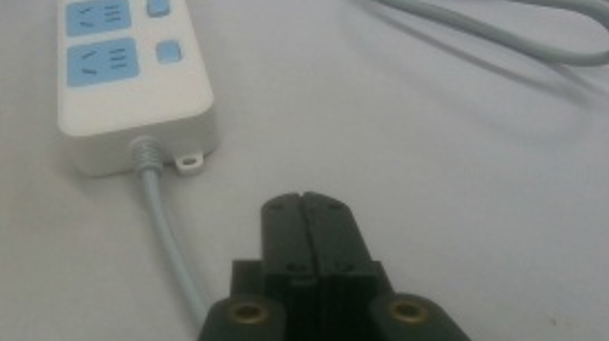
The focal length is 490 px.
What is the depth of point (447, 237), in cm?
21.2
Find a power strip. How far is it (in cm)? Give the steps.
Pixel: (134, 90)
Edge pixels: (59, 64), (202, 60)
Size in pixels = sqrt((202 - 59)^2 + (64 - 60)^2) = 143 px
Actual size ≈ 7.1 cm
Depth = focal length * actual size / size in pixels = 490 * 7.1 / 143 = 24.3 cm
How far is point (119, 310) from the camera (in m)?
0.19
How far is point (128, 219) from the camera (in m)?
0.22
